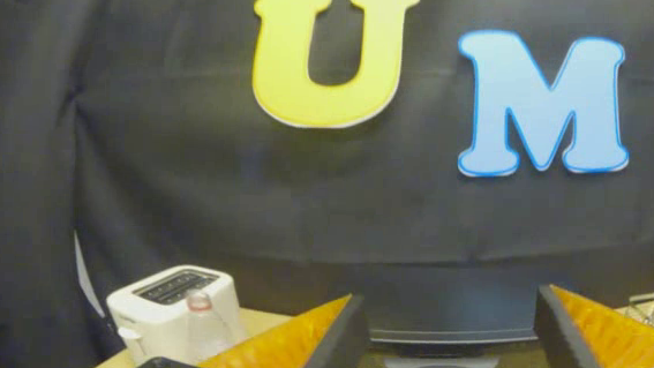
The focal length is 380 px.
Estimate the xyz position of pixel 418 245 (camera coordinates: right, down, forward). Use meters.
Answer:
(0.170, 0.137, 0.692)

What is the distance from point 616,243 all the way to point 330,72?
0.735 m

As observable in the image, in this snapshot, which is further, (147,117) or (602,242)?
(147,117)

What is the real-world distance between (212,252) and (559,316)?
771 mm

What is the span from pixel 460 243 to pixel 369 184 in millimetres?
220

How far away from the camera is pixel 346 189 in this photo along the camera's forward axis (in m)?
0.714

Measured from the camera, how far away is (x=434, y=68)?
67.0 cm

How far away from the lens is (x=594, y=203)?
600mm

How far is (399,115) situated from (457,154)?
13.9 cm

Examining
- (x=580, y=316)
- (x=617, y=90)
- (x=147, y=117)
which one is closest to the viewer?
(x=580, y=316)

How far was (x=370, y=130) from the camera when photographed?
2.287 ft

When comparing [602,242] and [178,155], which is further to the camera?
[178,155]

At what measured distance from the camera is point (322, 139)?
0.716 meters

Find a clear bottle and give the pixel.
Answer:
(201, 321)

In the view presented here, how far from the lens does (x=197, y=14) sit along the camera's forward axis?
31.01 inches

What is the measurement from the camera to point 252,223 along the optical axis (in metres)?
0.758

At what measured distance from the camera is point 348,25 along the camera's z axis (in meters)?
0.717

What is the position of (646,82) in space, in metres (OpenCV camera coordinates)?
(0.691, -0.239, 0.556)
